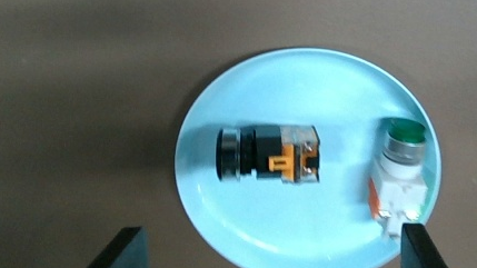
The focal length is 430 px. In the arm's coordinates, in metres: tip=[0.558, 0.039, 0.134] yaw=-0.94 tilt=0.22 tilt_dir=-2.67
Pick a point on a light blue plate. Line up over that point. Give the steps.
Light blue plate: at (279, 91)
Going straight down, the gripper lands at: (296, 99)
Gap right in the picture ≈ -0.011 m
Gap up in the picture ≈ 0.007 m
Picture right, in the arm's axes = (cos(yaw), sin(yaw)) = (cos(-0.94), sin(-0.94)) = (0.590, -0.808)
Picture up, in the arm's axes = (-sin(yaw), cos(yaw)) = (0.808, 0.590)
Move = gap right * picture right + gap up * picture up = -0.011 * (0.590, -0.808) + 0.007 * (0.808, 0.590) = (-0.001, 0.013) m
Goal = tip + move = (0.558, 0.039) + (-0.001, 0.013) = (0.557, 0.052) m
Length of the move = sqrt((-0.001)^2 + 0.013^2) = 0.013 m
Lined up to begin with (within 0.02 m)? 0.013 < 0.02, so yes
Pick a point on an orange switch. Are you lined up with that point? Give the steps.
Orange switch: at (269, 154)
Going straight down, the gripper lands at: (296, 99)
Gap right in the picture ≈ -0.016 m
Gap up in the picture ≈ -0.024 m
Picture right, in the arm's axes = (cos(yaw), sin(yaw)) = (cos(-0.94), sin(-0.94)) = (0.590, -0.808)
Picture up, in the arm's axes = (-sin(yaw), cos(yaw)) = (0.808, 0.590)
Move = gap right * picture right + gap up * picture up = -0.016 * (0.590, -0.808) + (-0.024) * (0.808, 0.590) = (-0.029, -0.001) m
Goal = tip + move = (0.558, 0.039) + (-0.029, -0.001) = (0.529, 0.038) m
Length of the move = sqrt((-0.029)^2 + (-0.001)^2) = 0.029 m
Lined up (within 0.02 m)? 0.029 >= 0.02, so no
